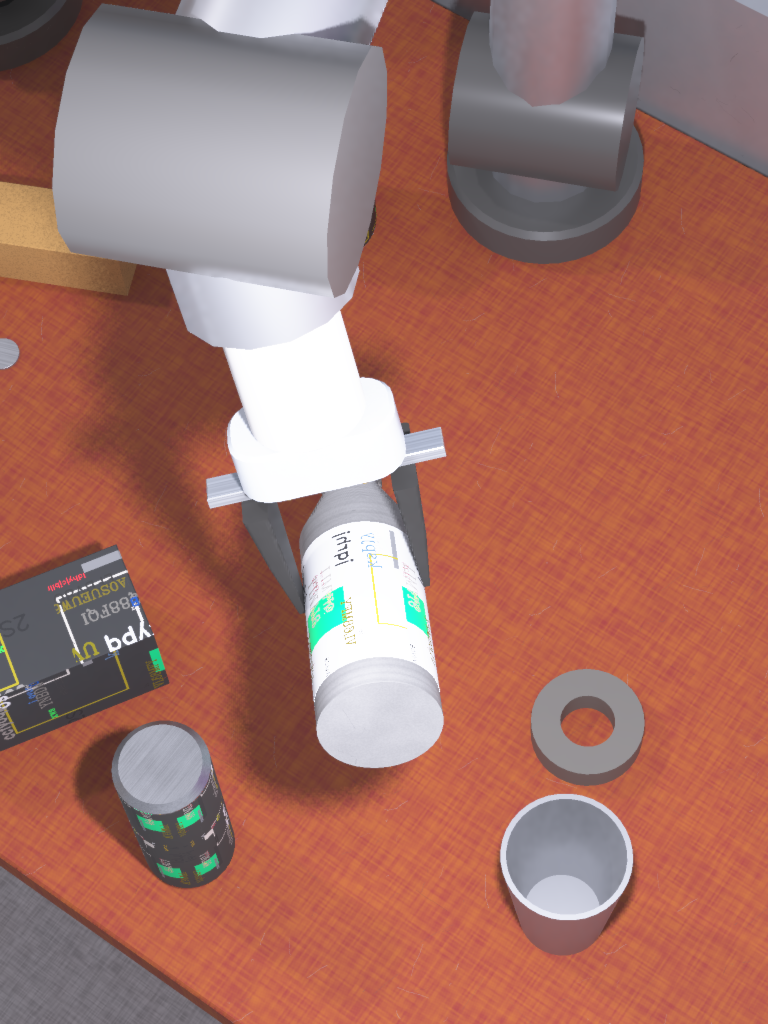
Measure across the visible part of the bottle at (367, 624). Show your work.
True span ~ 5.5 cm
Edge pixels: (307, 633), (428, 616)
Span in pixels = sqrt((428 - 307)**2 + (633 - 616)**2) = 122 px
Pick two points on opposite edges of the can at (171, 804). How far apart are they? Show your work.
True span ~ 5.1 cm
Edge pixels: (129, 819), (220, 789)
Span in pixels = sqrt((220 - 129)**2 + (819 - 789)**2) = 96 px
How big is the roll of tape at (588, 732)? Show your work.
True span ~ 6.9 cm
Edge pixels: (588, 669), (588, 785)
Span in pixels = 785 - 669 = 116 px
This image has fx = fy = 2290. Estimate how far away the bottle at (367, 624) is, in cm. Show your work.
Depth = focal length * true span / span in pixels = 2290 * 5.5 / 122 = 103.2 cm
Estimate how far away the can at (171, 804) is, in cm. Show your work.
Depth = focal length * true span / span in pixels = 2290 * 5.1 / 96 = 121.7 cm
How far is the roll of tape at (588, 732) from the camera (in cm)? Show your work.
Depth = focal length * true span / span in pixels = 2290 * 6.9 / 116 = 136.2 cm
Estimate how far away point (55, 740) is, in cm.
136.7
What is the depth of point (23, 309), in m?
1.508
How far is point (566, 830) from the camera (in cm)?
126.2
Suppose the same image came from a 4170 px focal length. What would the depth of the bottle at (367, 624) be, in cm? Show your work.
Depth = focal length * true span / span in pixels = 4170 * 5.5 / 122 = 188.0 cm
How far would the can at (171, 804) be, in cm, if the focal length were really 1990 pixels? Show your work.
Depth = focal length * true span / span in pixels = 1990 * 5.1 / 96 = 105.7 cm
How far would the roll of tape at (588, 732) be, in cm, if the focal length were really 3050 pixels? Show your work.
Depth = focal length * true span / span in pixels = 3050 * 6.9 / 116 = 181.4 cm
